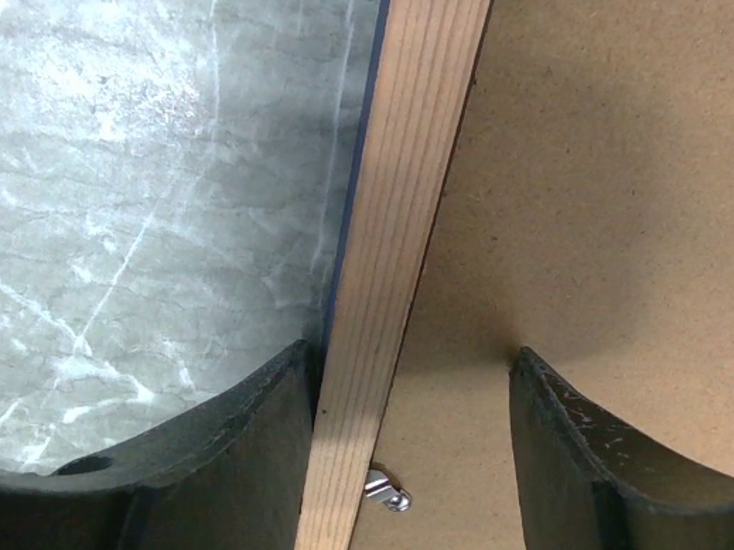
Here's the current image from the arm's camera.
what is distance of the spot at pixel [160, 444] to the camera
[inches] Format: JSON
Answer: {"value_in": 3}
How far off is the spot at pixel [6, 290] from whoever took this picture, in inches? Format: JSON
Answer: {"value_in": 6}
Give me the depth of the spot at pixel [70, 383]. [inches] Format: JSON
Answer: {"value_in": 6}
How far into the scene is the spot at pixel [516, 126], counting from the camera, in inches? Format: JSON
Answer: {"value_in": 5}
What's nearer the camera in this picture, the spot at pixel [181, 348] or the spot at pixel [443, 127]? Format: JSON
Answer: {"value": "spot at pixel [443, 127]"}
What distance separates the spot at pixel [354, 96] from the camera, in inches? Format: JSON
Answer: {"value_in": 5}
